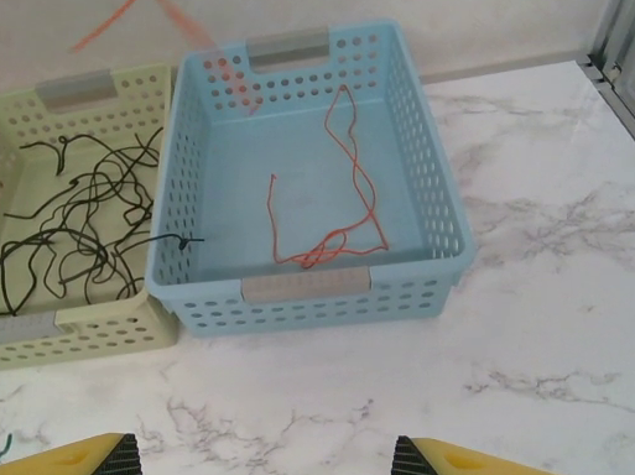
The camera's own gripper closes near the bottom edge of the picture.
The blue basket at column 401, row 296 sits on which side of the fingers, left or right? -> right
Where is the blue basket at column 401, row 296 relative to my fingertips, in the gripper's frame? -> right 9.1 centimeters; down 8.6 centimeters; forward 22.2 centimeters
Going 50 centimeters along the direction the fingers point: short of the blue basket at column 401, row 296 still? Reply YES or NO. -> NO
